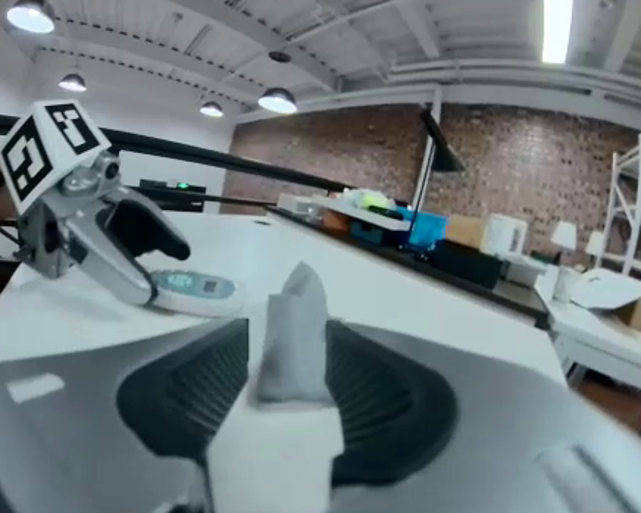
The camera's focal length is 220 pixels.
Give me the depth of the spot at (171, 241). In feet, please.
0.7 feet
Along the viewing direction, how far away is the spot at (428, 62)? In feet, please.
6.1 feet
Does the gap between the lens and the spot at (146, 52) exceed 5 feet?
Yep
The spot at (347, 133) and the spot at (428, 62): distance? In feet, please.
5.4 feet
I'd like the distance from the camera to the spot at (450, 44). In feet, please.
5.6 feet
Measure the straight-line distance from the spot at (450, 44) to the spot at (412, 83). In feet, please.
2.4 feet
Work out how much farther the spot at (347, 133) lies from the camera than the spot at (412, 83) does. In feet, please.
2.9 feet
